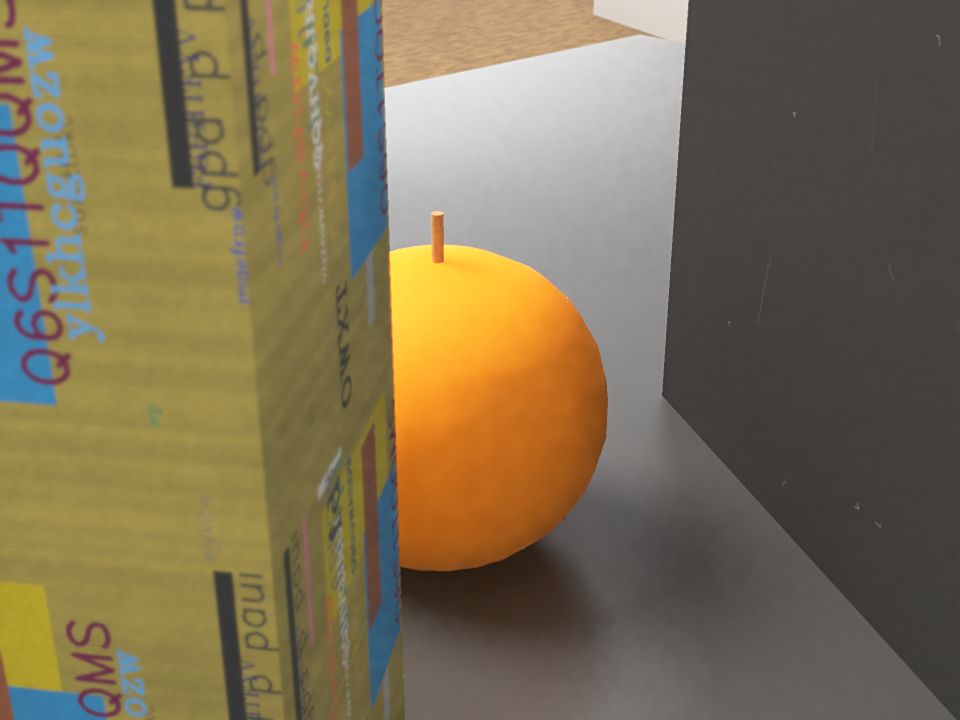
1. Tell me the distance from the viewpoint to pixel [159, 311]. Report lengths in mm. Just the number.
124
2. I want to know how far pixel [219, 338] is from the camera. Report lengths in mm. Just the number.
124
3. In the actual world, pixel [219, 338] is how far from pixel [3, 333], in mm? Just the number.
22
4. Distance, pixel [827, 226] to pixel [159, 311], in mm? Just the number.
169
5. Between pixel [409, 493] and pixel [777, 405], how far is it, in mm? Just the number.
92
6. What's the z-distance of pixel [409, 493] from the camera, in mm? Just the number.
245
